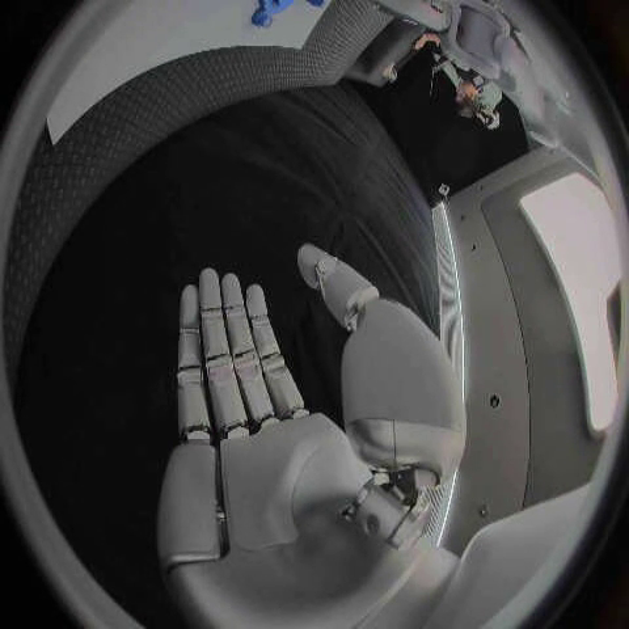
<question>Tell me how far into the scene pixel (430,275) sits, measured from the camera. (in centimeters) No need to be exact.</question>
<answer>approx. 174 cm</answer>
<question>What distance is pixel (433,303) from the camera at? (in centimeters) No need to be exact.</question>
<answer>approx. 167 cm</answer>
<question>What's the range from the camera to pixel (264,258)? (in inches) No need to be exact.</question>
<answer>approx. 25 in</answer>
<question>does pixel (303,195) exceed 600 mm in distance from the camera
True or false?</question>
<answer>true</answer>
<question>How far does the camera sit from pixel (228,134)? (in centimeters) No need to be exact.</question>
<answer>approx. 60 cm</answer>
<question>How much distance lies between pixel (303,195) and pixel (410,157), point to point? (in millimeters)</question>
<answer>approx. 2555 mm</answer>
